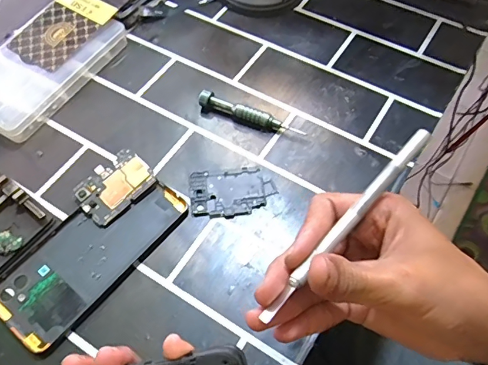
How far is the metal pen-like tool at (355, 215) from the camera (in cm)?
23.5
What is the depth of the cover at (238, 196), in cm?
39.4
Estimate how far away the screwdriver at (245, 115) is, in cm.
43.3
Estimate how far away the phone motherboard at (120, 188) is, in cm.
39.2
